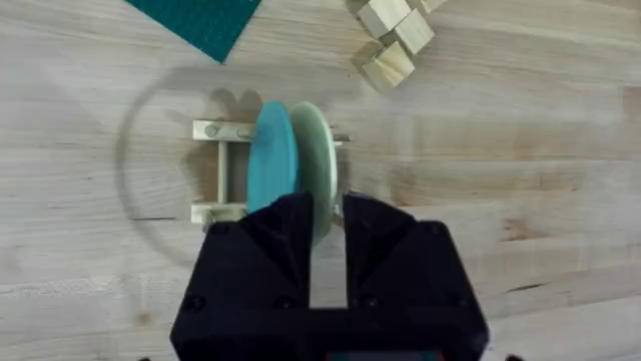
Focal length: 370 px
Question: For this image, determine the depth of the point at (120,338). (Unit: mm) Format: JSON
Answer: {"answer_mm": 301}

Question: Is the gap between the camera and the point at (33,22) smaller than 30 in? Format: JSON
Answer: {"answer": true}

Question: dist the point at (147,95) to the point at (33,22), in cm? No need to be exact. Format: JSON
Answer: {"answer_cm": 9}

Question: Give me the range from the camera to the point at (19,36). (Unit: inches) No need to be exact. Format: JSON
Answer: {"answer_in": 10}

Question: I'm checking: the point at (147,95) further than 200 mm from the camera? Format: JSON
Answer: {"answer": true}

